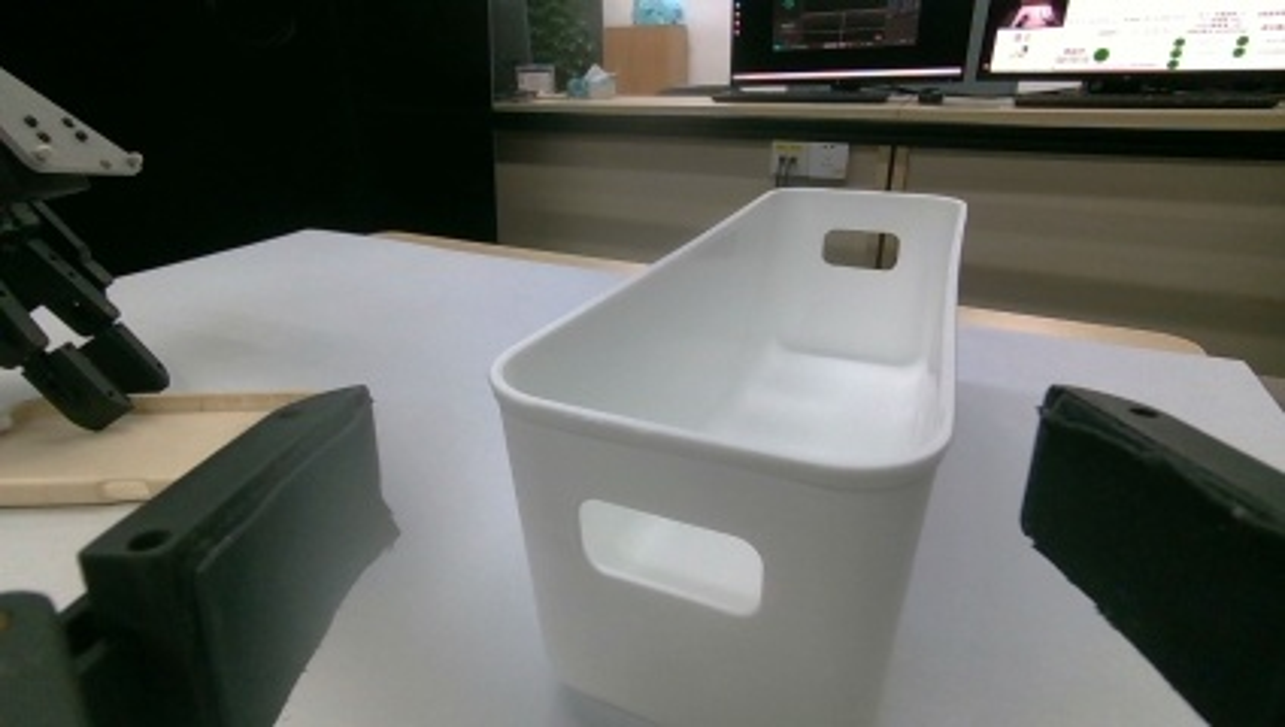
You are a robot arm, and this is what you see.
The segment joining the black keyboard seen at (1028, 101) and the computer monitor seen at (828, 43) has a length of 524 mm.
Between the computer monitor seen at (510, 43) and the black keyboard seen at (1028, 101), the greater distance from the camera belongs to the computer monitor.
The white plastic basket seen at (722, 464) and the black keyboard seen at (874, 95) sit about 1733 mm from each other.
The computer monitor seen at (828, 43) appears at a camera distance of 1698 mm.
